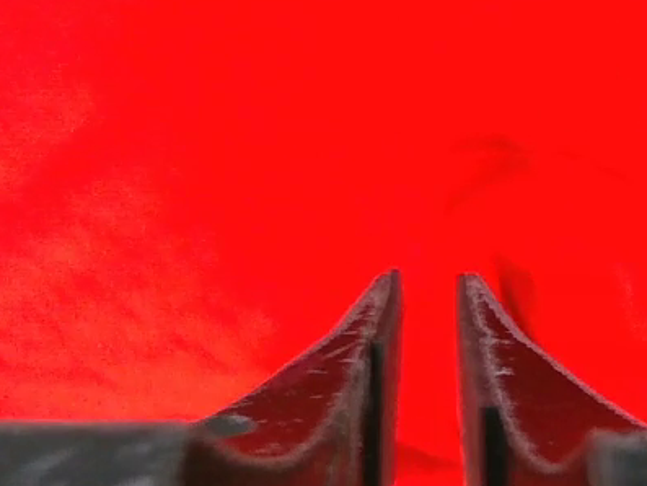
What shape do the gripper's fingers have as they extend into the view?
The fingers are roughly triangular, narrowing toward their tips.
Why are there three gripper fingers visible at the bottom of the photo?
There are in fact only two gripper fingers visible at the bottom of the photo.
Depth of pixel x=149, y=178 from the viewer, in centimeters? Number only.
23.7
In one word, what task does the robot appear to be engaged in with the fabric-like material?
Manipulation
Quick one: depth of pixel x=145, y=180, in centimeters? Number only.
23.8
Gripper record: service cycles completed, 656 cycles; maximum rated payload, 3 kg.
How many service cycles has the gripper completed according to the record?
The gripper has completed 656 cycles.
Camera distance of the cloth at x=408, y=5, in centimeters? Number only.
17.6
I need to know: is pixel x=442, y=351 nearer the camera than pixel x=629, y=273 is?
No.
